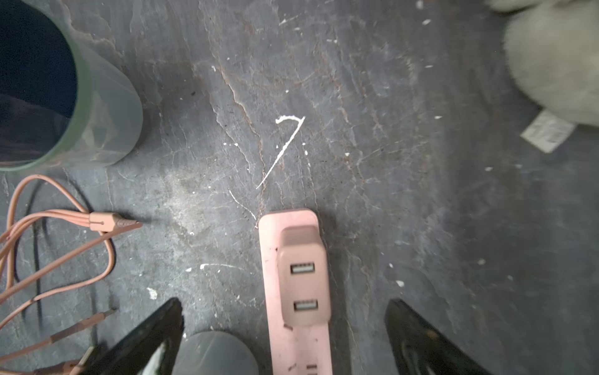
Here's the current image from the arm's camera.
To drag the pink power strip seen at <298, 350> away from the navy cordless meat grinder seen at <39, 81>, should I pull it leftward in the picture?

no

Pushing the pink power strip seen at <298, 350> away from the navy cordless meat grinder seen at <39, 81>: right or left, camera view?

right

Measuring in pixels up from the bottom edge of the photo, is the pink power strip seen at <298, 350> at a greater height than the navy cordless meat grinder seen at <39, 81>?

no

